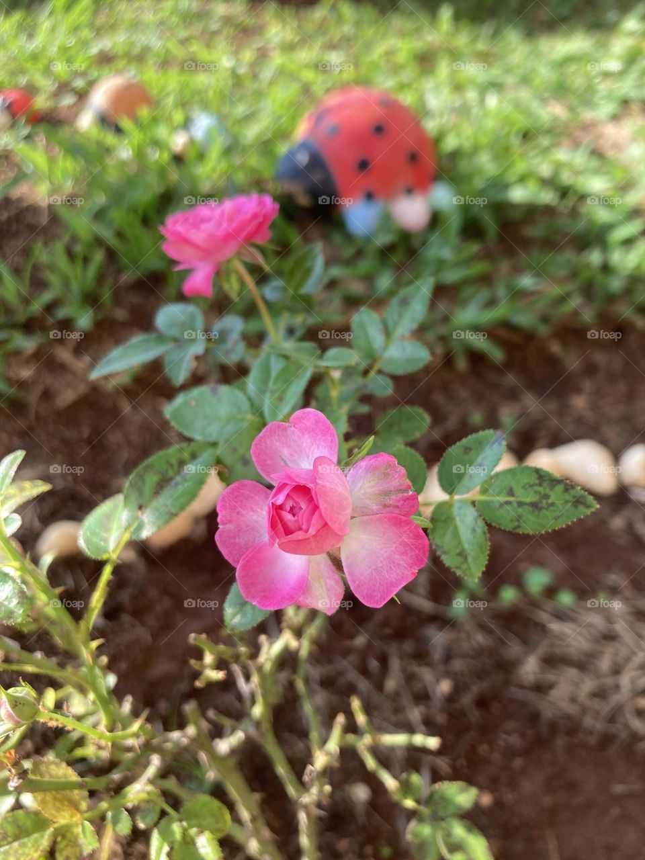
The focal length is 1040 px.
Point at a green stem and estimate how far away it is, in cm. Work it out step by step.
Location: (91, 728)
Edges: (37, 718), (149, 736)
Apparent span = sqrt((149 - 37)**2 + (736 - 718)**2) = 113 px
Actual span ~ 3.2 cm
Distance from the camera = focal length * actual span / apparent span = 1040 * 3.2 / 113 = 29.5 cm
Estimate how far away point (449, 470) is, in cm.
31.7
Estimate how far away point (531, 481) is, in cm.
29.6
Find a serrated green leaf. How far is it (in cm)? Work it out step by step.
Location: (531, 500)
Edges: (479, 498), (596, 505)
Apparent span = sqrt((596 - 479)**2 + (505 - 498)**2) = 117 px
Actual span ~ 3.4 cm
Distance from the camera = focal length * actual span / apparent span = 1040 * 3.4 / 117 = 30.2 cm
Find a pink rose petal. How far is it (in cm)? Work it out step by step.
Location: (381, 555)
Edges: (356, 596), (407, 518)
Apparent span = sqrt((407 - 356)**2 + (596 - 518)**2) = 93 px
Actual span ~ 2.4 cm
Distance from the camera = focal length * actual span / apparent span = 1040 * 2.4 / 93 = 26.8 cm
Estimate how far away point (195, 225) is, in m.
0.338
